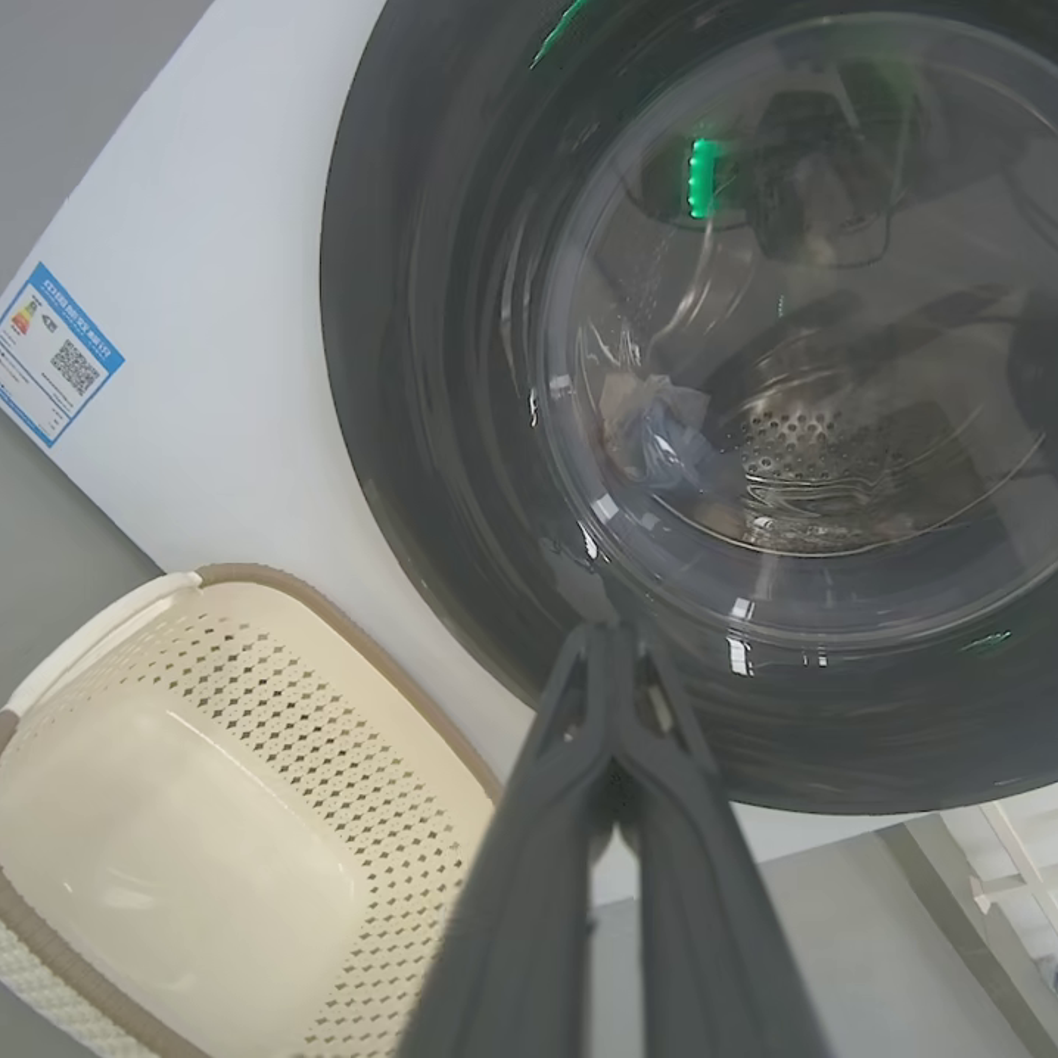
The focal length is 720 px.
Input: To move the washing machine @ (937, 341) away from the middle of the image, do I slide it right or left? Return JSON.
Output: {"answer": "right"}
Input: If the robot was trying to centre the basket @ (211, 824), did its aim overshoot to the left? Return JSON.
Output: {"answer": "no"}
